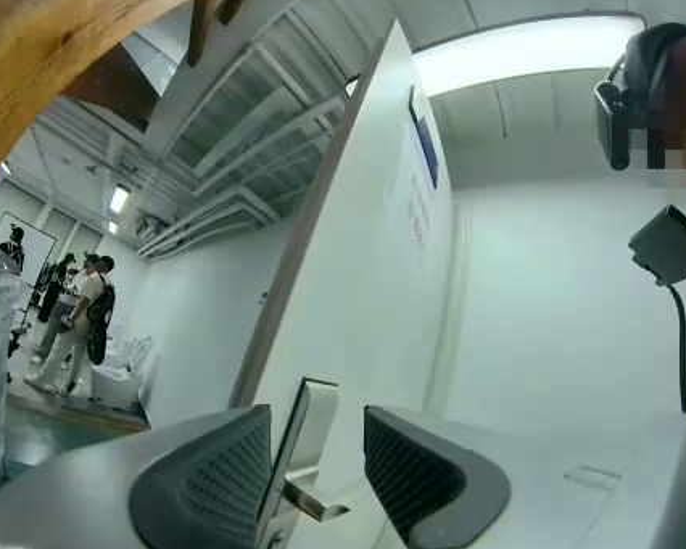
Which is at less depth: the lock plate at pixel (314, 432) or the point at (242, 311)? Reply in plain English.
The lock plate at pixel (314, 432), by the look of it.
Looking at this photo, what's the depth of the point at (292, 250) in feet? Reply in plain English.
Depth: 0.8ft.
Has the point at (285, 211) got more than 10ft of space between it and the camera? (Y/N)
N
how much further is the point at (132, 293) than the point at (305, 100) from the cam
Use feet. Reply in plain English.
8.0ft farther.
From the camera's point of view, is the point at (205, 406) or the point at (118, 319) farther away? Reply in plain English.
Looks like the point at (118, 319).
